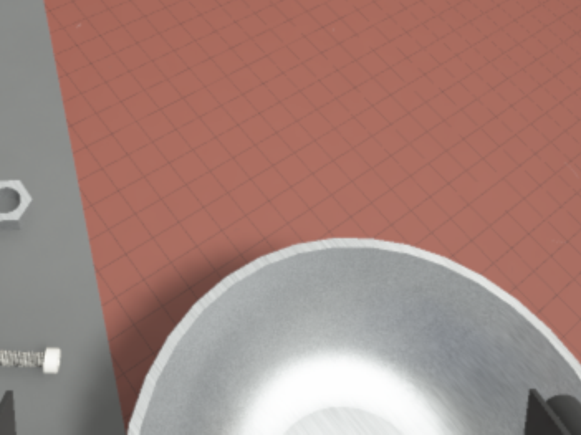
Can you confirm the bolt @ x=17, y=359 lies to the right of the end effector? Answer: no
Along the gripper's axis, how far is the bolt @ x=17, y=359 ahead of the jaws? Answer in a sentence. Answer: Measured along the approach axis, the fingertips are short of the bolt @ x=17, y=359 by 9.1 centimetres.
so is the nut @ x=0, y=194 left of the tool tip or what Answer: yes
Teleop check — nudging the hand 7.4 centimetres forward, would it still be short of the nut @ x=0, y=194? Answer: yes
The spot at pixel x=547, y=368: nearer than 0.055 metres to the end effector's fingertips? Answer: no
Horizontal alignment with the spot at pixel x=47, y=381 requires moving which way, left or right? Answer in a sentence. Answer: To line up with the spot at pixel x=47, y=381, the gripper must shift left.
